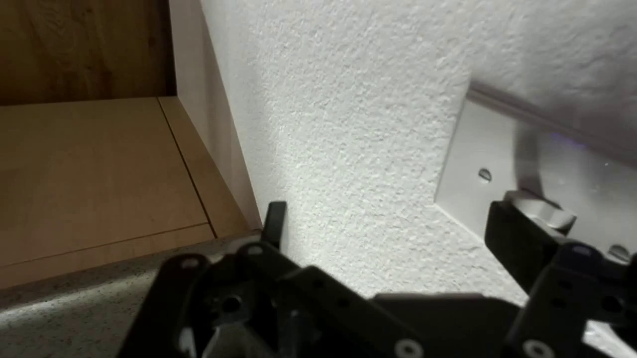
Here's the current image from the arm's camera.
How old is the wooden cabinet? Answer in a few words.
Can't tell from the photo.
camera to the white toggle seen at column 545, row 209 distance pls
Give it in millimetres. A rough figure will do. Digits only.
154
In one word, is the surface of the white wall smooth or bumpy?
Bumpy
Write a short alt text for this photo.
A black robot gripper reaches toward a light switch on a white wall, with wooden cabinetry and a speckled counter to the left.
